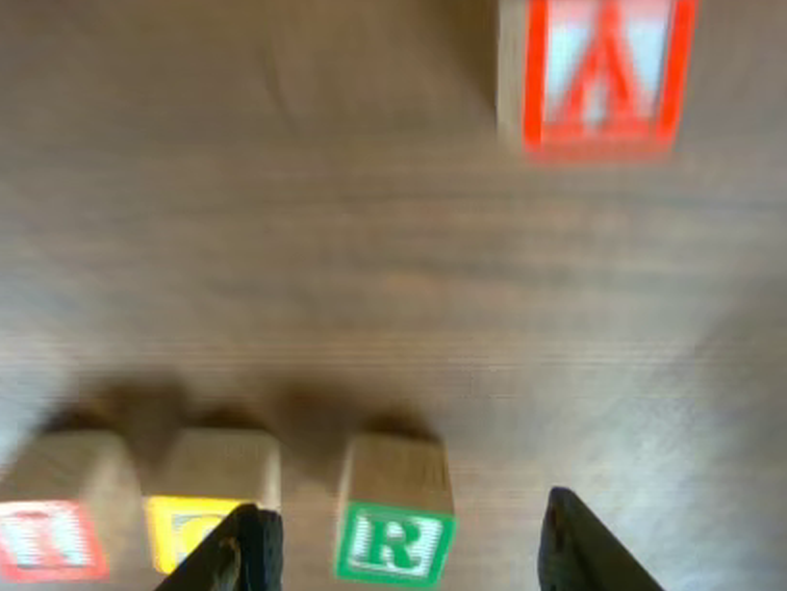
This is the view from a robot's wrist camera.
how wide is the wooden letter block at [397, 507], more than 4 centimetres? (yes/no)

No.

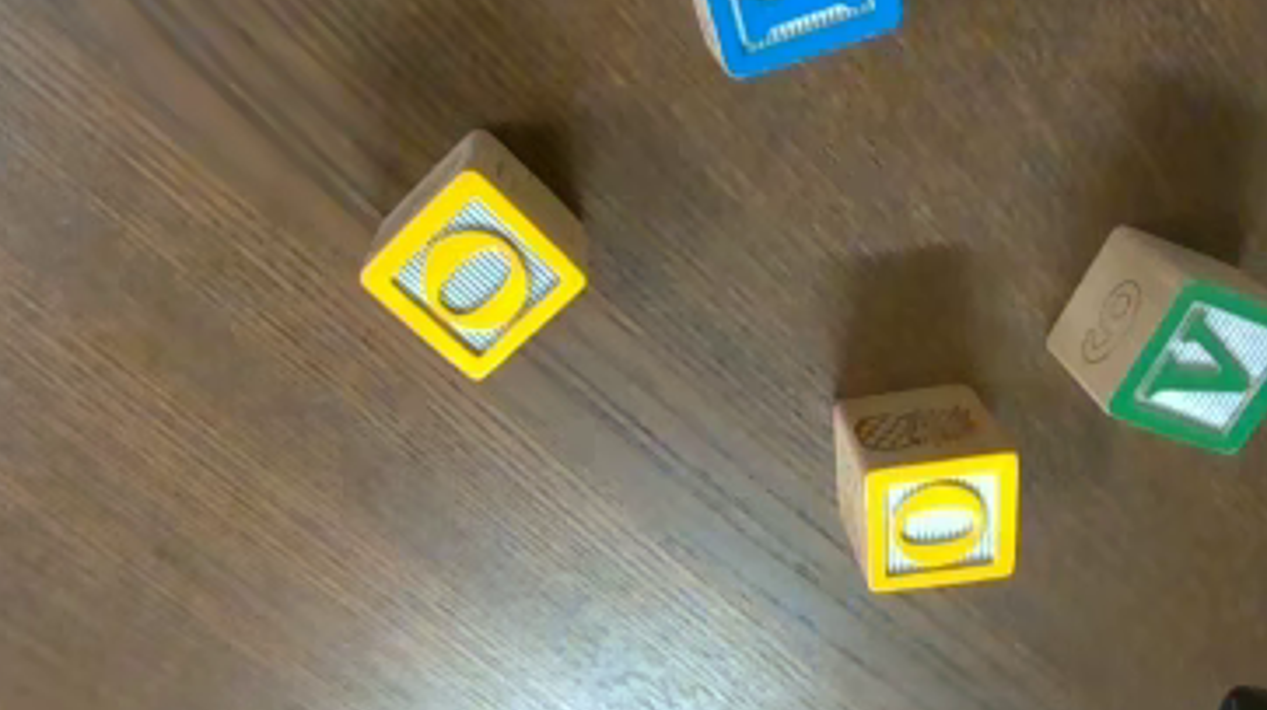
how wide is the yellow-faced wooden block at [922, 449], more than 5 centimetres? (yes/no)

No.

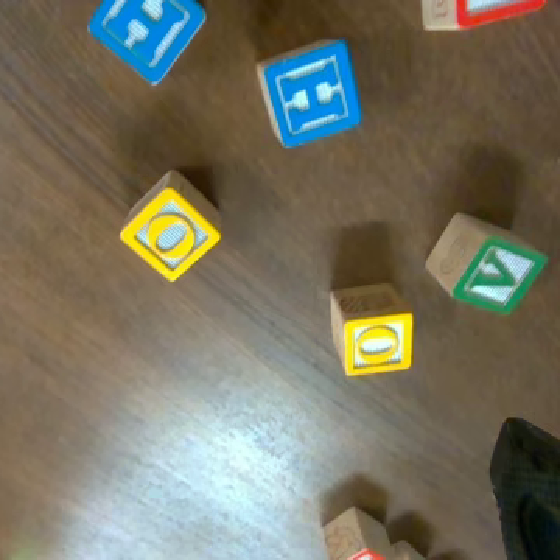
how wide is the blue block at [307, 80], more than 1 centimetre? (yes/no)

Yes.

